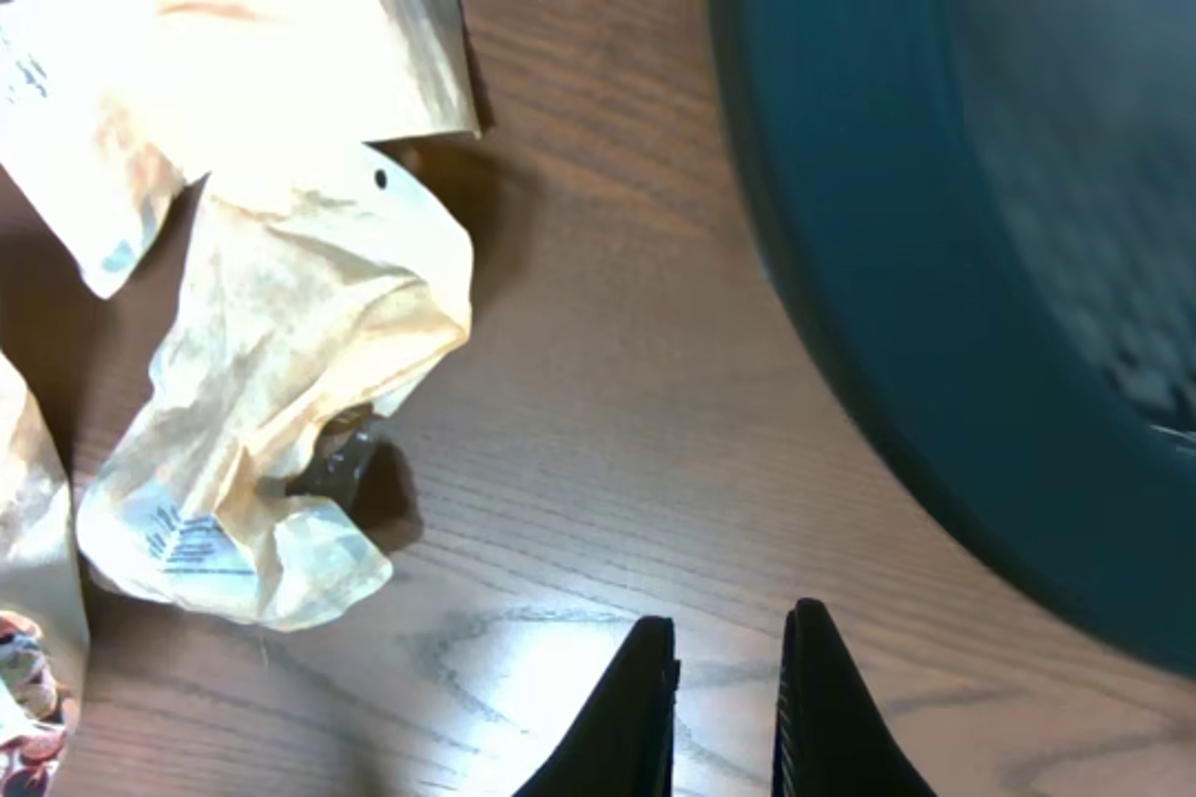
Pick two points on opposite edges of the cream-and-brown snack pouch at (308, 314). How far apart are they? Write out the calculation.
True span ~ 19.2 cm
Opposite edges: (211, 611), (364, 146)
Span in pixels = sqrt((364 - 211)**2 + (611 - 146)**2) = 490 px
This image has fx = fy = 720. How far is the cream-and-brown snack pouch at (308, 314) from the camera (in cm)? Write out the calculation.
Depth = focal length * true span / span in pixels = 720 * 19.2 / 490 = 28.2 cm
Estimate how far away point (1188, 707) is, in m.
0.38
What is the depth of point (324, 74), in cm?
26.6
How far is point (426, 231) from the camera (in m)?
0.28
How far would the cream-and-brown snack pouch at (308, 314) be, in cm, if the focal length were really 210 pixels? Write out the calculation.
Depth = focal length * true span / span in pixels = 210 * 19.2 / 490 = 8.2 cm
